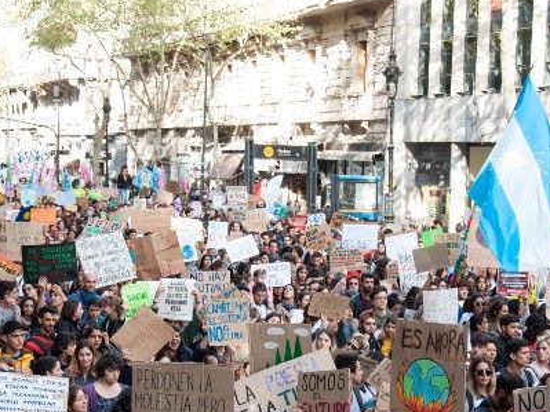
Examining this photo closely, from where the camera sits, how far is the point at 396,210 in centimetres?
3807

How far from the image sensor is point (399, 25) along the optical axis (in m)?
38.7

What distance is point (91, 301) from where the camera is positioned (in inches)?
500

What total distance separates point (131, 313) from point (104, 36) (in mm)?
44265

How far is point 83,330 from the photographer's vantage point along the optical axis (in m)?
10.1

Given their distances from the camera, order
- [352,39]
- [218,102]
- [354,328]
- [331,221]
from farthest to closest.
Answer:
1. [218,102]
2. [352,39]
3. [331,221]
4. [354,328]

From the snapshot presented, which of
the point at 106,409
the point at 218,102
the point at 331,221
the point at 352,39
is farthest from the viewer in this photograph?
the point at 218,102

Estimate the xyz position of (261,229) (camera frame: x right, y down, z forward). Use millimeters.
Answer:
(-264, 452, 21737)

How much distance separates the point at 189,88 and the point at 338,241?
3795cm

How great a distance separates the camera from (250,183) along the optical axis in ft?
116

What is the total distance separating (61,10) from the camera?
40.6m

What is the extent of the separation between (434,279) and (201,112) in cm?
3937

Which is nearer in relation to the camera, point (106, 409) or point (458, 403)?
point (458, 403)

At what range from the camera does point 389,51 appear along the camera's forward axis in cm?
3938

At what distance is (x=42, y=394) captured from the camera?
6.65 meters

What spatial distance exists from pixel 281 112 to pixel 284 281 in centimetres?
3265

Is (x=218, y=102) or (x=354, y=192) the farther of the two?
(x=218, y=102)

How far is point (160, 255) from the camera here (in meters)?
14.7

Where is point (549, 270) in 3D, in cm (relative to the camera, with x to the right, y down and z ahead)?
(362, 85, 1473)

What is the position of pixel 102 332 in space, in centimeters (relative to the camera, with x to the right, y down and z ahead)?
(-153, 112, 1002)

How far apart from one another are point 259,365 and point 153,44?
118ft

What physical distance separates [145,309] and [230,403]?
11.9 feet

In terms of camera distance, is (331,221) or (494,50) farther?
(494,50)
